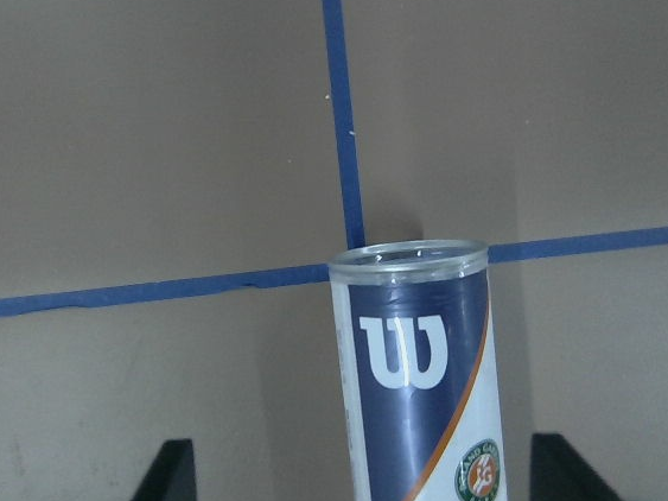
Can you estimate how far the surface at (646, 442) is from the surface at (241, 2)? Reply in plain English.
Approximately 32.9 cm.

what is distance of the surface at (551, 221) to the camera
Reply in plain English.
It's about 30.3 cm away.

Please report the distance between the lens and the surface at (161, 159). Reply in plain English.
I'd estimate 28.1 cm.

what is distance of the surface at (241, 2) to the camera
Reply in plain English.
27.7 cm from the camera.

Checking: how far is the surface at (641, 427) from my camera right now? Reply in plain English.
The depth is 32.0 cm.

